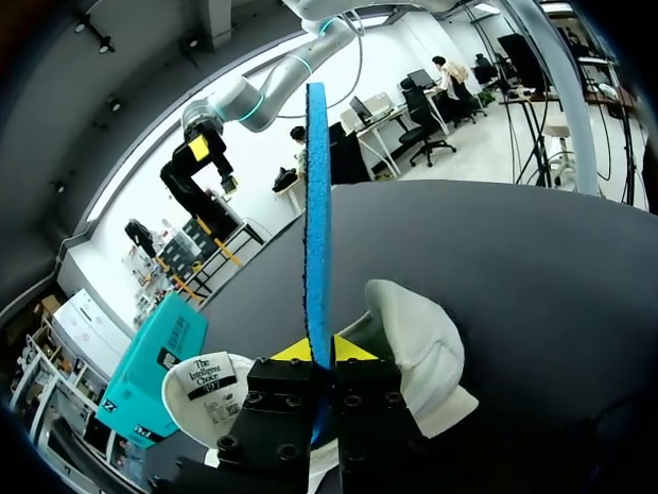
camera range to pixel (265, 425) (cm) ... 4.9
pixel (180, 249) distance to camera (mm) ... 2366
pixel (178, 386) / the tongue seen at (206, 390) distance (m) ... 0.017
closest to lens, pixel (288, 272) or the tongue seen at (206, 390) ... tongue seen at (206, 390)
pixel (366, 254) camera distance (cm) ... 38.1
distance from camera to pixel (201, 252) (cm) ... 253.1
